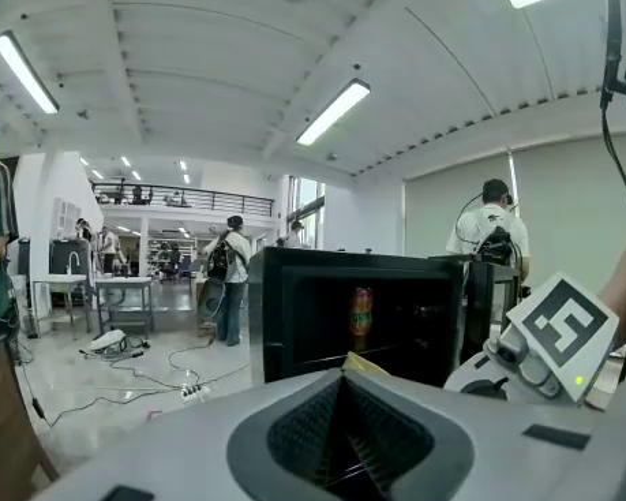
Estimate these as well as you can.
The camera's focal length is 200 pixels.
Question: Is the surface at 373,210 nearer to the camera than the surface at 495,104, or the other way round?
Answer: The surface at 495,104

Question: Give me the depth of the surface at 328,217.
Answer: 4.8 m

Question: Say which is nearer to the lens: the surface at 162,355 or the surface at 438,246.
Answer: The surface at 162,355

